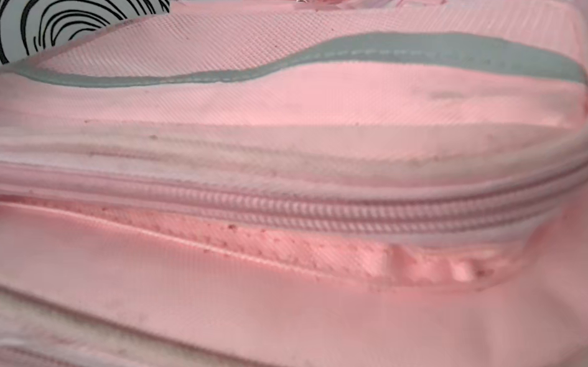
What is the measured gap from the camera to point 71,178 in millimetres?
109

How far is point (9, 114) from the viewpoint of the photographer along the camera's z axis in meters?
0.134

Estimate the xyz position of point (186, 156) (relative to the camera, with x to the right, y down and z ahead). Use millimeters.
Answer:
(-23, -5, 96)

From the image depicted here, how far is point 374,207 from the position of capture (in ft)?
0.257

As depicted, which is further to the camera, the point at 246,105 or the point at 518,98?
the point at 246,105

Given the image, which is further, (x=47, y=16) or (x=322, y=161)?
(x=47, y=16)

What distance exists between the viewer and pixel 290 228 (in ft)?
0.286

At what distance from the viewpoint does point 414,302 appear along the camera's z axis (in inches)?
3.08

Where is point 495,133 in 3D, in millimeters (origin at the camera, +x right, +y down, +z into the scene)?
(40, -9, 78)

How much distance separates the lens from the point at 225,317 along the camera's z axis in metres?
0.083

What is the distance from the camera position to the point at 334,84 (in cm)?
10.5

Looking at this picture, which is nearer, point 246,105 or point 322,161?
point 322,161

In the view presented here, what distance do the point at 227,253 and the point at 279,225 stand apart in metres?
0.015

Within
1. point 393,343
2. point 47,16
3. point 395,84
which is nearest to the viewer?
point 393,343

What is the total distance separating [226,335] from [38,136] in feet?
0.240

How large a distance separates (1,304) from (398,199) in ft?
0.275

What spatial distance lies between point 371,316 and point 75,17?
62.9cm

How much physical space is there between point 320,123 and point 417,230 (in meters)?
0.033

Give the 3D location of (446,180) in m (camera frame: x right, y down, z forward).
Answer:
(0.028, 0.000, 0.073)

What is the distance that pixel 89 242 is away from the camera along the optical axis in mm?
105

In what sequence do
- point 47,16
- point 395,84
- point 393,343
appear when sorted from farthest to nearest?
point 47,16
point 395,84
point 393,343

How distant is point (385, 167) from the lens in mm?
78

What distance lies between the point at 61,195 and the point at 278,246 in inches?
2.35
